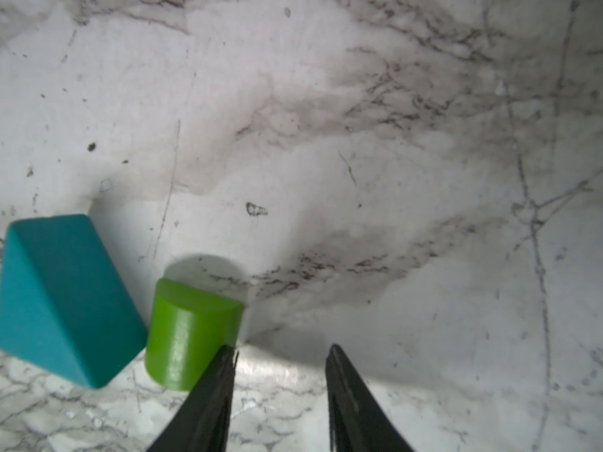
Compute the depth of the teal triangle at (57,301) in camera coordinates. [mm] About 77 millimetres.
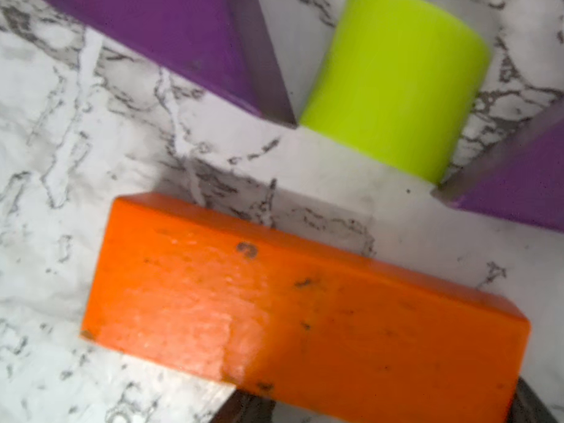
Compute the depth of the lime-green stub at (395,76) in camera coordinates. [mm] About 75 millimetres.
